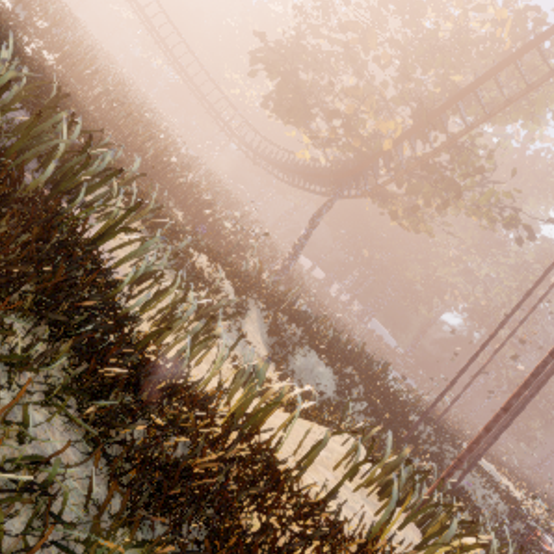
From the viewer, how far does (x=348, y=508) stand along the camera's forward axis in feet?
27.4

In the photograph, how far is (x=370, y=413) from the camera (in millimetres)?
20196

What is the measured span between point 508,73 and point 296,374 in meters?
20.9

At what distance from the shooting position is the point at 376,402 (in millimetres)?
21521

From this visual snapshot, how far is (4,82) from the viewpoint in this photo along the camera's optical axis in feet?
19.6

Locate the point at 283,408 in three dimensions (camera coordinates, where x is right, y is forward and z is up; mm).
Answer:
(44, 14882, -3173)

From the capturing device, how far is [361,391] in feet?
69.2

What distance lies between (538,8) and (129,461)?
95.1 feet

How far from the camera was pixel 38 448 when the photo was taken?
3509mm

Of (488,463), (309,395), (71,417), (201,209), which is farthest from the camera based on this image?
(488,463)

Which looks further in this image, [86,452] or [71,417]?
[86,452]

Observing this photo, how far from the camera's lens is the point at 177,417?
575cm

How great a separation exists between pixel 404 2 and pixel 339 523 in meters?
29.1

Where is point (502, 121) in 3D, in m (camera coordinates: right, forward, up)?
(11.39, 32.26, 8.13)

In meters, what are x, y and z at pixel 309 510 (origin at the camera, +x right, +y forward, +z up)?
(0.28, 6.42, -2.41)

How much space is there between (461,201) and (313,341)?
16118 mm

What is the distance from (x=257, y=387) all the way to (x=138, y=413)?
152 cm

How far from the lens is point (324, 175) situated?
3541cm

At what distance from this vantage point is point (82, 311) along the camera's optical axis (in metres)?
5.09

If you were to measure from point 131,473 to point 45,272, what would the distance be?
69.6 inches

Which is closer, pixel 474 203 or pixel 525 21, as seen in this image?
pixel 525 21

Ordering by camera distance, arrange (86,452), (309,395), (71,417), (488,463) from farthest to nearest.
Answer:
(488,463)
(309,395)
(86,452)
(71,417)

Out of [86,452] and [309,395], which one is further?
[309,395]
